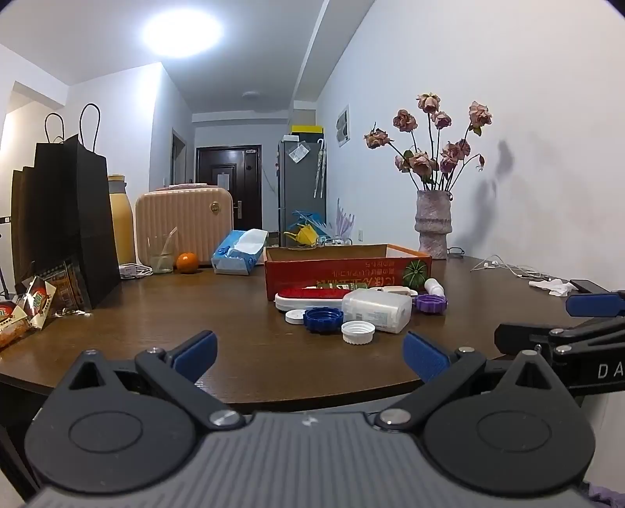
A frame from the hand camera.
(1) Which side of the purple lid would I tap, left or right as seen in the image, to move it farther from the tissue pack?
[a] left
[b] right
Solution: a
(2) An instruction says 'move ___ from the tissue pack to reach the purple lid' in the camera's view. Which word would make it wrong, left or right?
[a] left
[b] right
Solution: a
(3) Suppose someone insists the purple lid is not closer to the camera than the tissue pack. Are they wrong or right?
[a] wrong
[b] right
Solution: a
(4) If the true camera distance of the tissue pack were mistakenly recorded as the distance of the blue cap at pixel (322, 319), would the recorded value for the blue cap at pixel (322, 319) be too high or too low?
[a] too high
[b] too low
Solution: a
